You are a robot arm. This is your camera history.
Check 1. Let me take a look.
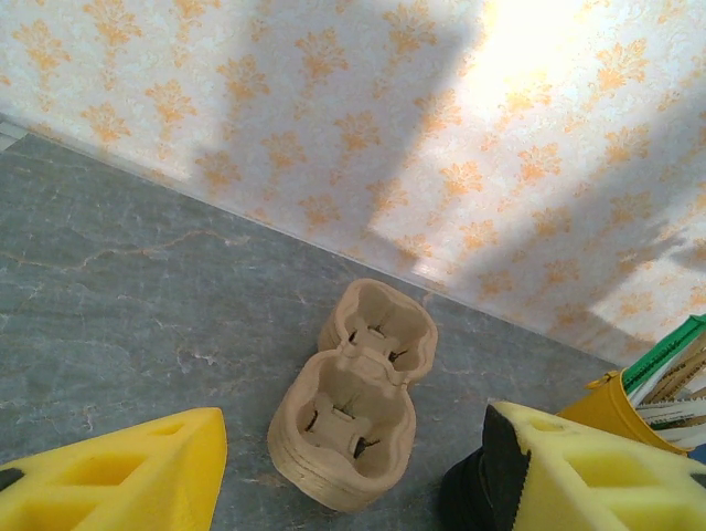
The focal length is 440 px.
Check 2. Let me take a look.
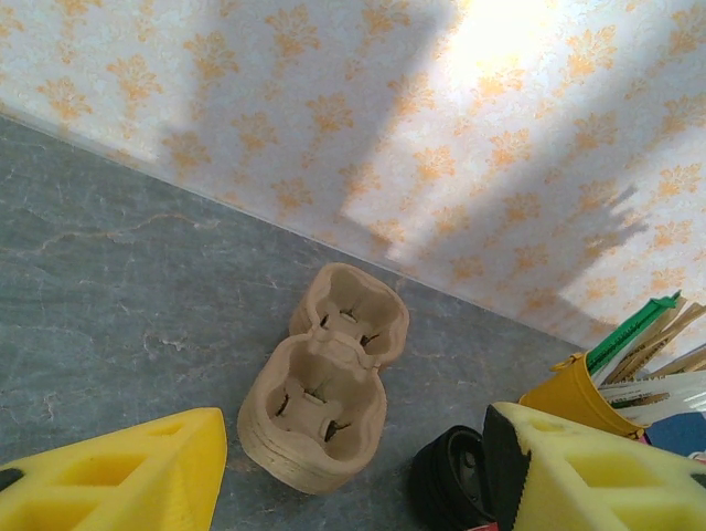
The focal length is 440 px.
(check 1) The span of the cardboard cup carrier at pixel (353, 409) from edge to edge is 10.6cm.
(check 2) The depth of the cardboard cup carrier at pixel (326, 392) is 38.7cm.
